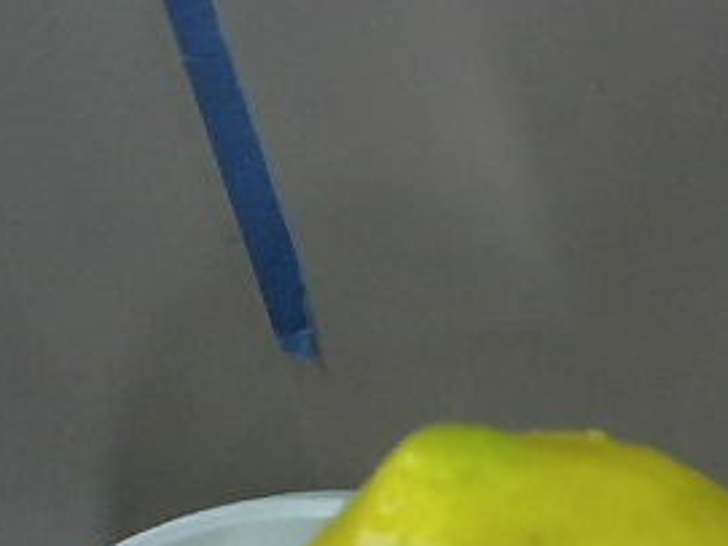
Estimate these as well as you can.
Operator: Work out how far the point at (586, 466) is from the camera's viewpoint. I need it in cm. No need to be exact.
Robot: 13
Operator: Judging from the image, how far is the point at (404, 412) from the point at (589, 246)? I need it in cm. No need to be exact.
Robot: 5
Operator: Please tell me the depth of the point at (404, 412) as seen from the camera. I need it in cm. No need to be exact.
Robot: 27
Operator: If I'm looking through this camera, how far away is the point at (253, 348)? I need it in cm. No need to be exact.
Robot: 27
